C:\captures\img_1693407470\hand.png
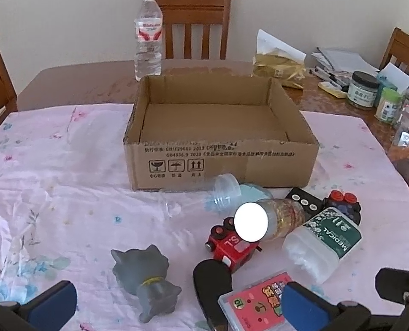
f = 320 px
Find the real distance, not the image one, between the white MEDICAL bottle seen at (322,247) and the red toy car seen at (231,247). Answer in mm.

97 mm.

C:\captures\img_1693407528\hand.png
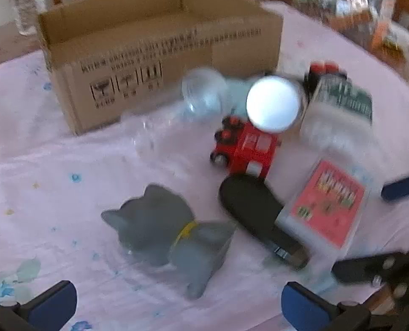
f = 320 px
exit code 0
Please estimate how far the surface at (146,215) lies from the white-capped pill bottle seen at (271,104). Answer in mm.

117 mm.

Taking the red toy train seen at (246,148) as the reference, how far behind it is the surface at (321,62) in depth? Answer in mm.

168 mm.

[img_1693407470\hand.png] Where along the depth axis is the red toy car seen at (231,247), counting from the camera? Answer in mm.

317 mm.

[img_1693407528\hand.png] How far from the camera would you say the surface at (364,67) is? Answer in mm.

412 mm.

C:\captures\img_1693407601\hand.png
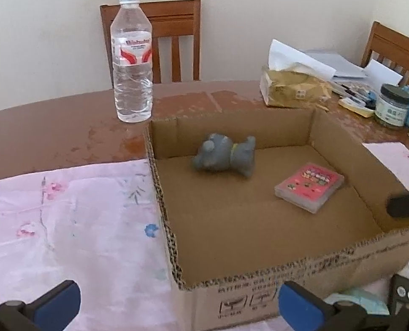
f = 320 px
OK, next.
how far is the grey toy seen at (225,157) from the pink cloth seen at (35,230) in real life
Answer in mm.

234 mm.

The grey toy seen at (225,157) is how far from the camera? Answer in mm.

370 mm.

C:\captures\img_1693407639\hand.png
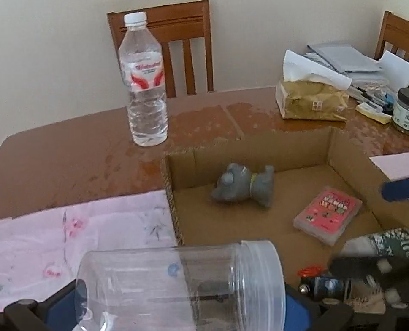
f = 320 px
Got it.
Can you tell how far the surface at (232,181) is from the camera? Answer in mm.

365 mm.

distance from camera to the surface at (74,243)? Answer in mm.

352 mm.

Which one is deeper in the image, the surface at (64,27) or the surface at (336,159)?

The surface at (64,27).

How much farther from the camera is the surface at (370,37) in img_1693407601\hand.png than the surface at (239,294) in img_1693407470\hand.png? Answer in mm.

1062 mm.

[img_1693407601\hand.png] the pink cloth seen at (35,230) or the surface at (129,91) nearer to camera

The pink cloth seen at (35,230).

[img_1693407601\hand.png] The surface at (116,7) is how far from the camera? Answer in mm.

1043 mm.

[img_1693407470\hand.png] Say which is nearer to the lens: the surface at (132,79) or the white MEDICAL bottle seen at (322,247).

The white MEDICAL bottle seen at (322,247).

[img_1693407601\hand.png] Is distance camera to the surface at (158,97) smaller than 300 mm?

No.

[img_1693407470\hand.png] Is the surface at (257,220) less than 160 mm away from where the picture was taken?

No.

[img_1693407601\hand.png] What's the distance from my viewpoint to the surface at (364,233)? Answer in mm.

312 mm.

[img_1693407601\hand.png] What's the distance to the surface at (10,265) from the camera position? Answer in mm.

265 mm.

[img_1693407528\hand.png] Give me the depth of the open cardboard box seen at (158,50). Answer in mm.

269 mm.

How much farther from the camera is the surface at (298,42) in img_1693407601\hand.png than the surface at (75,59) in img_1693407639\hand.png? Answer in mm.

249 mm.

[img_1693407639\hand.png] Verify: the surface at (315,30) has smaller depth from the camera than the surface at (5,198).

No.

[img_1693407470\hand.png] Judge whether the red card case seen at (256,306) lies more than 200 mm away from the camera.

Yes.

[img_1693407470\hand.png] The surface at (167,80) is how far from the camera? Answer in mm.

572 mm.

